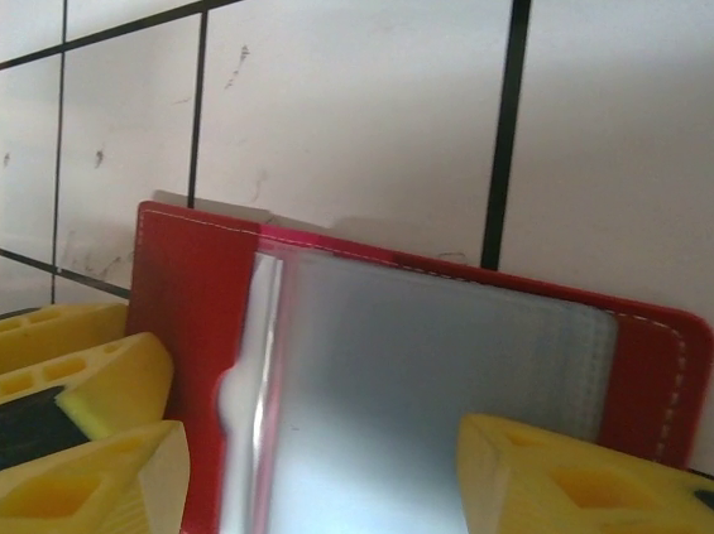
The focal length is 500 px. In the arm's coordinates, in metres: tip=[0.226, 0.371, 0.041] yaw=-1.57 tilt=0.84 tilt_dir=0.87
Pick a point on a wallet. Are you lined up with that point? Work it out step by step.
Wallet: at (332, 359)
Going straight down, the gripper lands at: (392, 415)
Offset right in the picture ≈ -0.016 m
Offset up in the picture ≈ 0.012 m
Picture right, in the arm's axes = (cos(yaw), sin(yaw)) = (cos(-1.57), sin(-1.57)) = (0.001, -1.000)
Picture up, in the arm's axes = (-sin(yaw), cos(yaw)) = (1.000, 0.001)
Move = offset right * picture right + offset up * picture up = -0.016 * (0.001, -1.000) + 0.012 * (1.000, 0.001) = (0.012, 0.016) m
New position = tip + move = (0.226, 0.371) + (0.012, 0.016) = (0.238, 0.387) m
Distance to move = sqrt(0.012^2 + 0.016^2) = 0.02000 m
Lined up (within 0.02 m)? 0.02000 >= 0.02, so no
